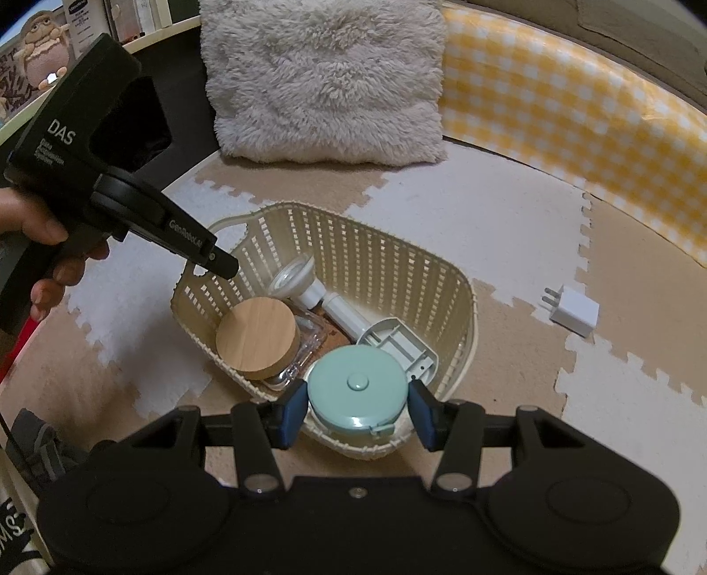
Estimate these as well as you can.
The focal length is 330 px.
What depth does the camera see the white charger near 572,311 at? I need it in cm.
about 26.8 cm
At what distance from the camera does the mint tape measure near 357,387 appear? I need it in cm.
about 14.0 cm
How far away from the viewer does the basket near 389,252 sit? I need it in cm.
about 23.9 cm
